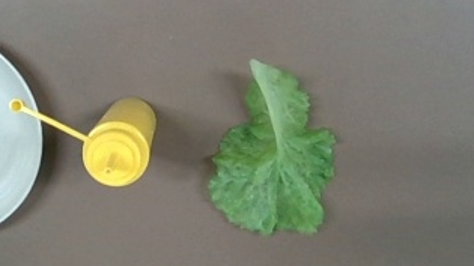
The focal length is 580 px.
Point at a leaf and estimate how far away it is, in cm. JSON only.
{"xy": [273, 161], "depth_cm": 52.9}
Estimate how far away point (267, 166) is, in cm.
53.1
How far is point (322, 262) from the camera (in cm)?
56.6
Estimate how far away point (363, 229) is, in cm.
56.1
